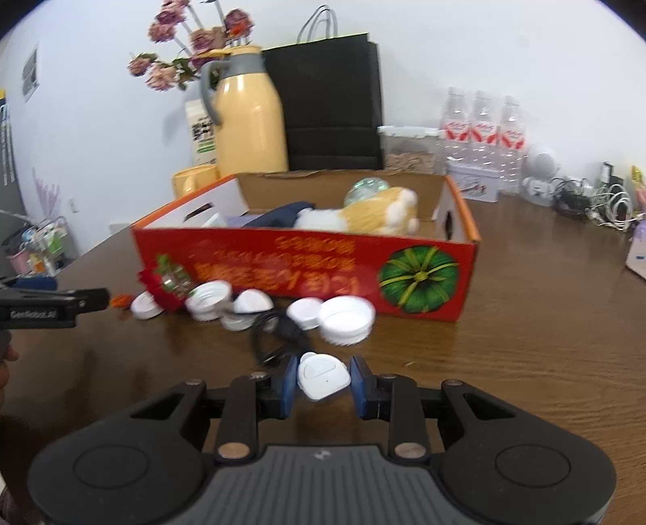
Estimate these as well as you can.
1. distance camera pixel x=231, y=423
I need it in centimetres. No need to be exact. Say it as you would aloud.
seven centimetres
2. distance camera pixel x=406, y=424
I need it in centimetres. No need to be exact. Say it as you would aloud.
seven centimetres
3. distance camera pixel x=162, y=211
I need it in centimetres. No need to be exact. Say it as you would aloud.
thirty-one centimetres
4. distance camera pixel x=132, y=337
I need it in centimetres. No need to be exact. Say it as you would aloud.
twenty-three centimetres
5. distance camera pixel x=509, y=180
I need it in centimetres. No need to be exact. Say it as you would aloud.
fifty-four centimetres
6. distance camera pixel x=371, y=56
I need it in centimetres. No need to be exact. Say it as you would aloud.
forty-four centimetres
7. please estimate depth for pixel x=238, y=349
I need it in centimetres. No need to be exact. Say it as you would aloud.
twenty-two centimetres
